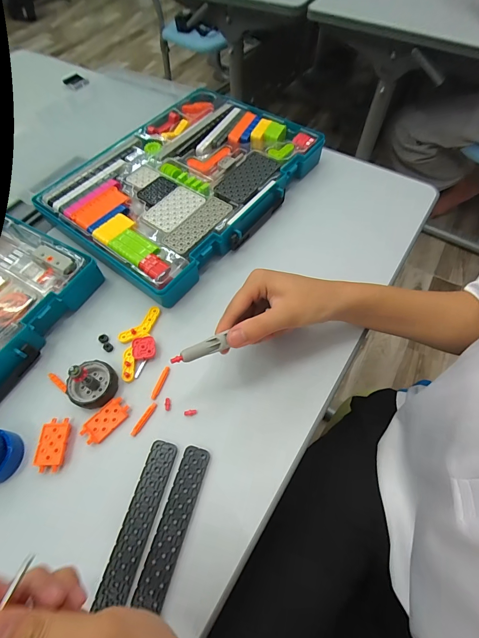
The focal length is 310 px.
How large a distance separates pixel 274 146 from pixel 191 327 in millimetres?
305

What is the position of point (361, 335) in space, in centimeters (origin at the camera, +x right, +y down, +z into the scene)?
(14.0, 1.9, 35.7)

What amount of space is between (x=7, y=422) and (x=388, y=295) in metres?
0.41

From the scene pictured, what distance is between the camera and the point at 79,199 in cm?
42.5

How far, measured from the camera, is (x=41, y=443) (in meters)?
0.31

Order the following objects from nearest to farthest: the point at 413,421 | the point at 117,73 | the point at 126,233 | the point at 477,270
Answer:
the point at 413,421, the point at 126,233, the point at 117,73, the point at 477,270

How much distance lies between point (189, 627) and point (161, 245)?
0.37m

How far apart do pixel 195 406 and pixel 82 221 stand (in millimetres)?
282

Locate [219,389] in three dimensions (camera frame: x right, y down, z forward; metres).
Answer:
(-0.021, 0.076, 0.337)

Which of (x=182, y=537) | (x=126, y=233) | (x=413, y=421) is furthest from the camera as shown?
(x=126, y=233)

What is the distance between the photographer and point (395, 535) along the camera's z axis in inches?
14.62

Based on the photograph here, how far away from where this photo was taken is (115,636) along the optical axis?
6.41 inches

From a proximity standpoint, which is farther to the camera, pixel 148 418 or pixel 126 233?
pixel 126 233

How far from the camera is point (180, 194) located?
425 millimetres

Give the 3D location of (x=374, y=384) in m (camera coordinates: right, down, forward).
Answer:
(0.411, 0.200, 0.948)

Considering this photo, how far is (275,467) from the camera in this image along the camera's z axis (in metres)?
0.30

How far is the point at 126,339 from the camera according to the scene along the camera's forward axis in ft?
1.19

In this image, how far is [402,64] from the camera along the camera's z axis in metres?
0.83

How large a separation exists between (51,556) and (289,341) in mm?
297

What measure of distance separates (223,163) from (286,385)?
1.079 feet

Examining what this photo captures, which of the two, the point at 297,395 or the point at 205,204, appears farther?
the point at 205,204

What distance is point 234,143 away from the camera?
47.8 cm
